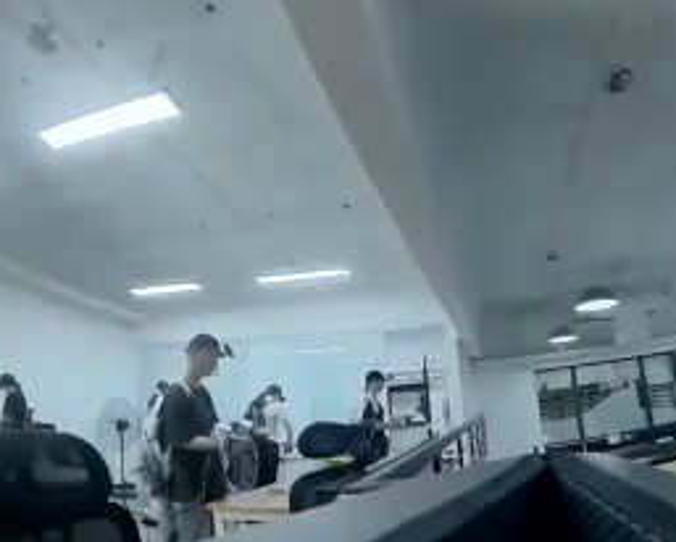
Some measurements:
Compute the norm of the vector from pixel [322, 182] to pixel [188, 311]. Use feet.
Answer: Approximately 10.4ft.
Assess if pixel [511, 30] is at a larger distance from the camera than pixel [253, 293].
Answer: no
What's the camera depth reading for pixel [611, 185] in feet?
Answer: Maybe 11.9ft.
